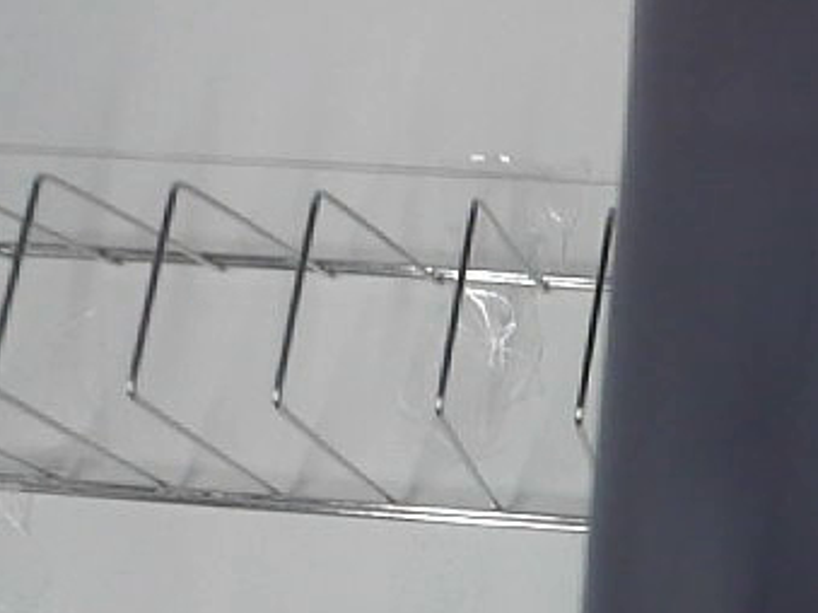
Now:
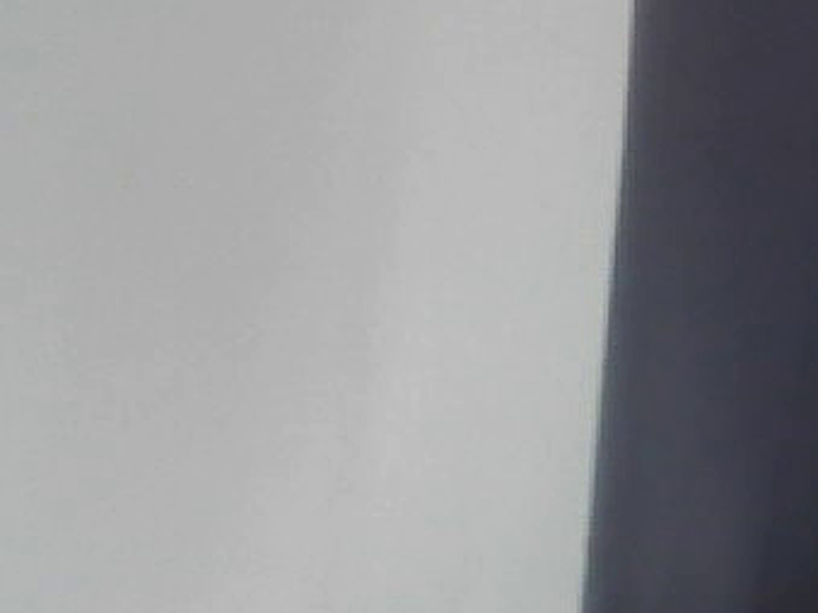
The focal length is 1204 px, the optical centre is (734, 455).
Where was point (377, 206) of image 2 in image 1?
out of view
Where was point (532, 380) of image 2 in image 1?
out of view
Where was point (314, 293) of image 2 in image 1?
out of view
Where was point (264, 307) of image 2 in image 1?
out of view
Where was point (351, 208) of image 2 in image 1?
out of view
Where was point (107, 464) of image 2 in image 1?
out of view
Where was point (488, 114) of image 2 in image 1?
out of view
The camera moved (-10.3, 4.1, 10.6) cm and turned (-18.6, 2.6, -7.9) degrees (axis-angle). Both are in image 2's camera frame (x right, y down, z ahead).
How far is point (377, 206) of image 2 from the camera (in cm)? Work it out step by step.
Same point in image 1: out of view, so can't triangulate
Depth by eye: about 28.5 cm
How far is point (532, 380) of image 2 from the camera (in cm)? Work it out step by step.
Same point in image 1: out of view, so can't triangulate
Depth by eye: about 28.9 cm
